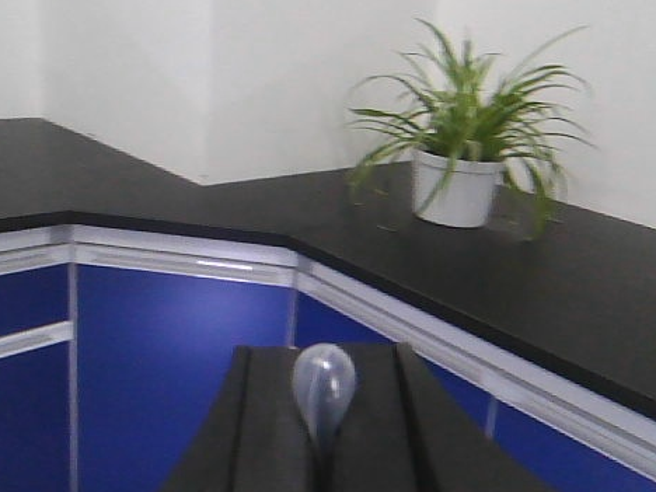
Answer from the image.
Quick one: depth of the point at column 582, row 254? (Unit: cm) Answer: 120.3 cm.
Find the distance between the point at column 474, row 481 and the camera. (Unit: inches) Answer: 3.1 in.
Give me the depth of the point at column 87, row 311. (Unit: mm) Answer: 1189 mm.
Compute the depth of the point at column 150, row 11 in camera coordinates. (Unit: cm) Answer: 136.6 cm.
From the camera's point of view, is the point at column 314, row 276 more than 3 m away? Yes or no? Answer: No.
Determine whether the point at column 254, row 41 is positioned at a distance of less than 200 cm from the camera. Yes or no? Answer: Yes.
